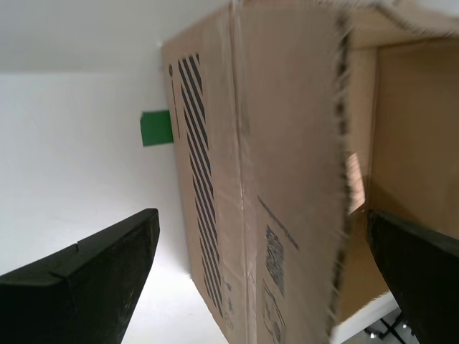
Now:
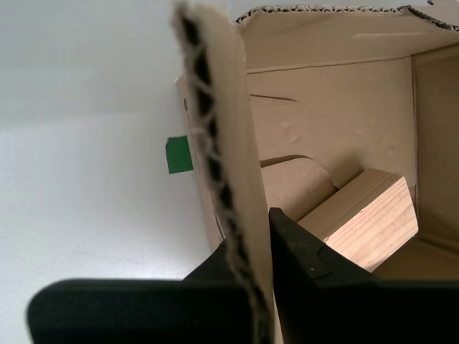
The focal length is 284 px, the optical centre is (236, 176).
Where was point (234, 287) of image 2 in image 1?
on the gripper
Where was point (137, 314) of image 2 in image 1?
on the gripper
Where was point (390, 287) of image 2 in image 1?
on the gripper
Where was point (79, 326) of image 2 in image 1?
on the gripper
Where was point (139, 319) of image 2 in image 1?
on the gripper
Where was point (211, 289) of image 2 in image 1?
on the gripper
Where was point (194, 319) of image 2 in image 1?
on the gripper
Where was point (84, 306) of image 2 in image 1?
on the gripper
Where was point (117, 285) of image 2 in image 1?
on the gripper
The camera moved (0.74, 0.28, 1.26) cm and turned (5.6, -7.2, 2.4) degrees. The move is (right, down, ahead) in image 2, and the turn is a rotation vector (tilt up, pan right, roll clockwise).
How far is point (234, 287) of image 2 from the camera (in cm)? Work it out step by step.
In image 1: it moves with the camera, so can't triangulate
Estimated depth ≈ 3.4 cm
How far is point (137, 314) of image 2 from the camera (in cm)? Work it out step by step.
In image 1: it moves with the camera, so can't triangulate
Estimated depth ≈ 3.6 cm
